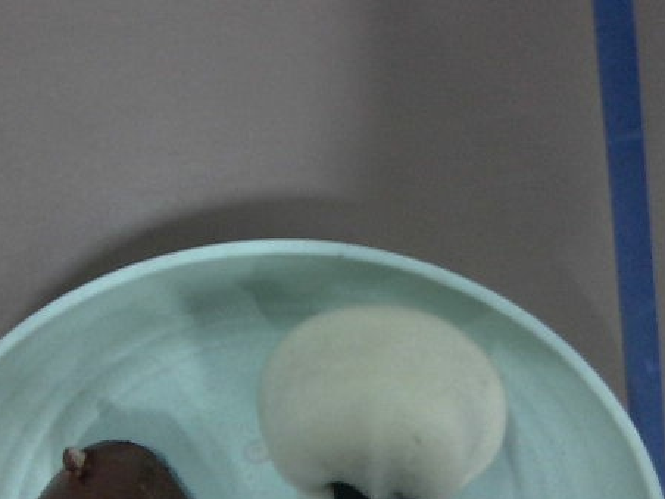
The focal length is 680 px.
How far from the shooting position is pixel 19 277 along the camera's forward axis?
195mm

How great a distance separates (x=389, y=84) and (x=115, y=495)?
0.126 m

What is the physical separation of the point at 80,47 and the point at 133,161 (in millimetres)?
33

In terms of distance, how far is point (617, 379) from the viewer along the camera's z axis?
209 mm

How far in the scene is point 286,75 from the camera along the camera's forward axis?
187 millimetres

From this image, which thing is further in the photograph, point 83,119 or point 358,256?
point 83,119

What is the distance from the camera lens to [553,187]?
0.645 feet

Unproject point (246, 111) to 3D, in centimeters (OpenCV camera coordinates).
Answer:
(-2.4, -3.8, 18.8)

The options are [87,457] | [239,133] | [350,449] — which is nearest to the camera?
[350,449]

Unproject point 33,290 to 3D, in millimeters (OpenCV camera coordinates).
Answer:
(-87, 12, 196)

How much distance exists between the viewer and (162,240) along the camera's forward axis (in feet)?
0.637

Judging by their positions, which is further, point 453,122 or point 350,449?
point 453,122

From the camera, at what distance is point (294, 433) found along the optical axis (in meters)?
0.153

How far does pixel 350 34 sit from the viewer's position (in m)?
0.186

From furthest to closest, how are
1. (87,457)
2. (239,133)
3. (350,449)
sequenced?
1. (239,133)
2. (87,457)
3. (350,449)

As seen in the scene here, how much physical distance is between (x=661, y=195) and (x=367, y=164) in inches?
3.40

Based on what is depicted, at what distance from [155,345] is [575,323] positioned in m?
0.124

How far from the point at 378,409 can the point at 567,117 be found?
102mm

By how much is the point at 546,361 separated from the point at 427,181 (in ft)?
0.193

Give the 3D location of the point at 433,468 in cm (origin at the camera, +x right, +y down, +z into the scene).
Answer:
(2.2, 4.8, 14.7)

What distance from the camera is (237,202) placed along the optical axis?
193 mm

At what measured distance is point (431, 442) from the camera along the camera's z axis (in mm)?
148

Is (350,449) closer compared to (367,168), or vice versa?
(350,449)
